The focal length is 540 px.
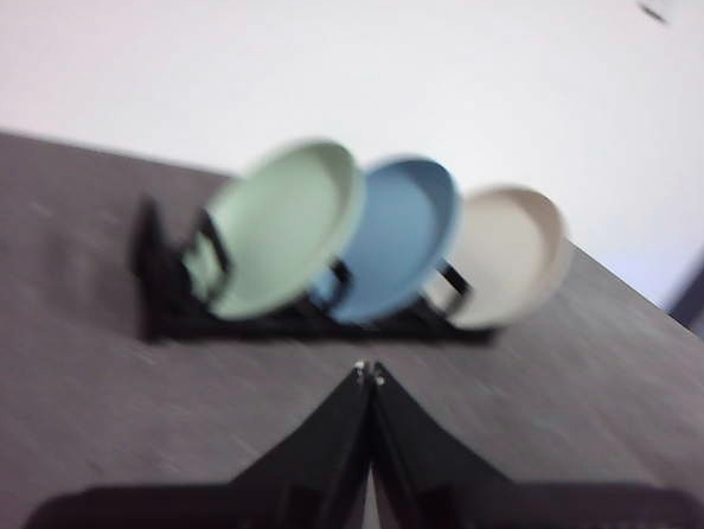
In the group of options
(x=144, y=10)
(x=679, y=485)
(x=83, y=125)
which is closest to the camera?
(x=679, y=485)

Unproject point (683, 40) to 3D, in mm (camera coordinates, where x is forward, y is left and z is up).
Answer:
(1029, -640, 432)

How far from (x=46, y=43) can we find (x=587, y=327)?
0.810 meters

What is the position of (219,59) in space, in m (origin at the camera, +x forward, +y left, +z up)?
(0.743, 0.179, 0.277)

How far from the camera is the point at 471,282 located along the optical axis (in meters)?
0.627

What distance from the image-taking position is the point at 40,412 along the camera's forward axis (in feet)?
1.172

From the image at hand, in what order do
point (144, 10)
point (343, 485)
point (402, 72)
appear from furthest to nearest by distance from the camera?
point (402, 72) > point (144, 10) > point (343, 485)

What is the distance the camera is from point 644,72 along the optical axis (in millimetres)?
1040

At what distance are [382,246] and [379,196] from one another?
64 millimetres

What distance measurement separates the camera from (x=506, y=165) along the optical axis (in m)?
1.045

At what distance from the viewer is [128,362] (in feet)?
1.381

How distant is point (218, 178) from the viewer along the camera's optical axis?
80.0cm

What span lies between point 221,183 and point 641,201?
1.010 metres

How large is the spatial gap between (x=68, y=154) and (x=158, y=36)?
187 mm

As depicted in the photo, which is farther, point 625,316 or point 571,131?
point 571,131

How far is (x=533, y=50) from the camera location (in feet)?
3.011

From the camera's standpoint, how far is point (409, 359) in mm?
559

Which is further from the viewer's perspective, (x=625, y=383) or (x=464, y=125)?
(x=464, y=125)

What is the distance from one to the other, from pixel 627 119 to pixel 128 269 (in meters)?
1.011

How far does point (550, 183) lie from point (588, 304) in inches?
13.06

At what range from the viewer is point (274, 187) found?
549 millimetres

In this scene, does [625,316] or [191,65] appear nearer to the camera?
[191,65]

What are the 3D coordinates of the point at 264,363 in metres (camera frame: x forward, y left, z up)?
(0.477, 0.077, -0.088)
